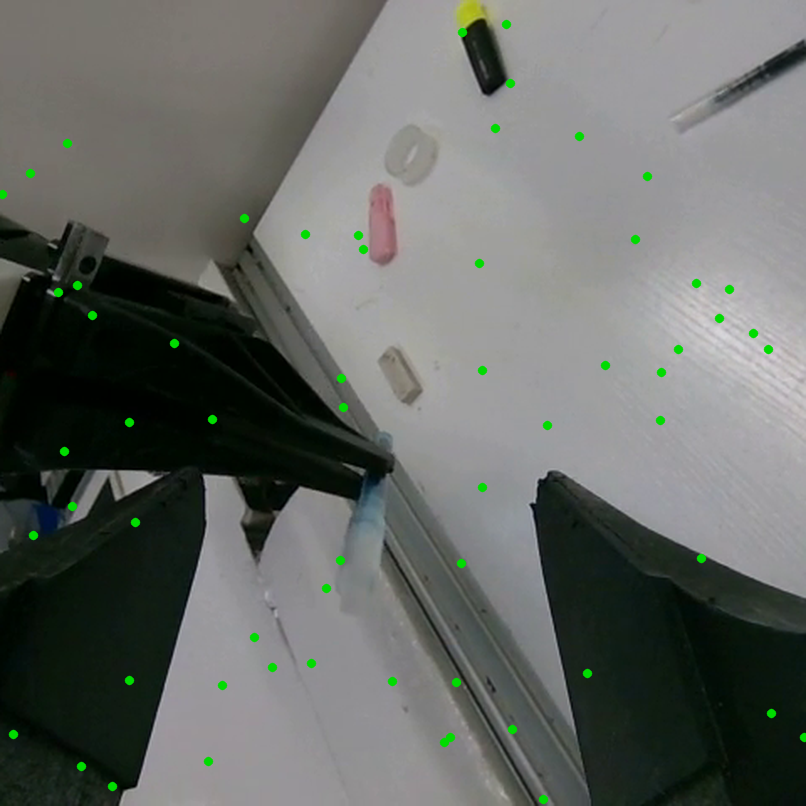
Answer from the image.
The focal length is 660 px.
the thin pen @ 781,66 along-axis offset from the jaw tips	33 cm
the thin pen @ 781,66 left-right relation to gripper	right
